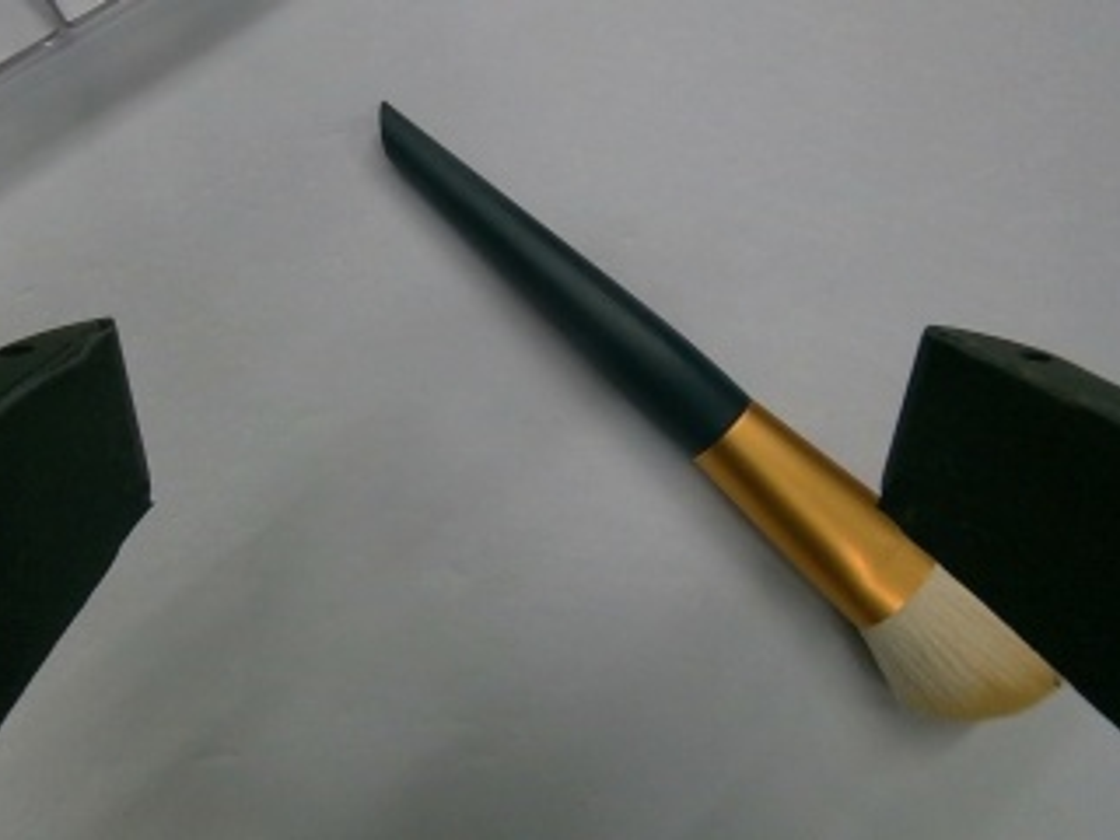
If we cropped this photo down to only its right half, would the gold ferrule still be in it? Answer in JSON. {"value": "yes"}
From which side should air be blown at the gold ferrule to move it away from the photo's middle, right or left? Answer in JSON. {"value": "left"}
